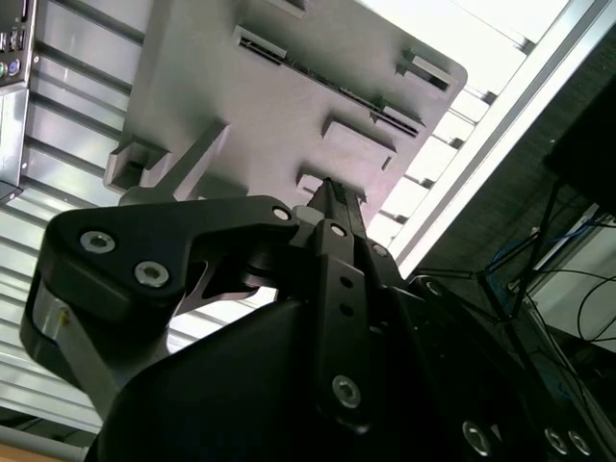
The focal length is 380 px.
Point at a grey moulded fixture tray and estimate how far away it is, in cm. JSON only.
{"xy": [321, 90], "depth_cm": 27.8}
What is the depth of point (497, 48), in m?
0.264
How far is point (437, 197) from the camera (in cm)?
32.8
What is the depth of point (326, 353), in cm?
7.1
